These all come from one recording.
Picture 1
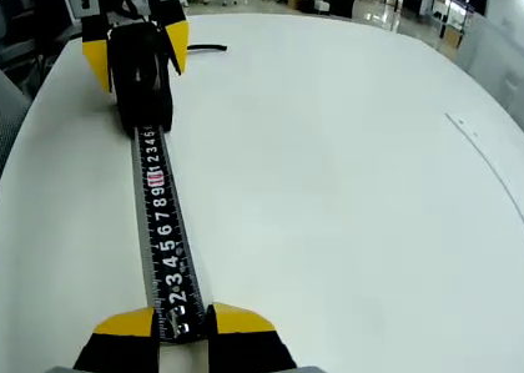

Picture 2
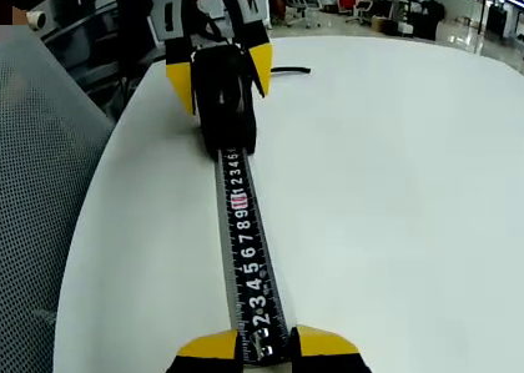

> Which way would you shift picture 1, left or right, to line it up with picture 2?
right
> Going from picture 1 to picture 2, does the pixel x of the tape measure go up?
yes
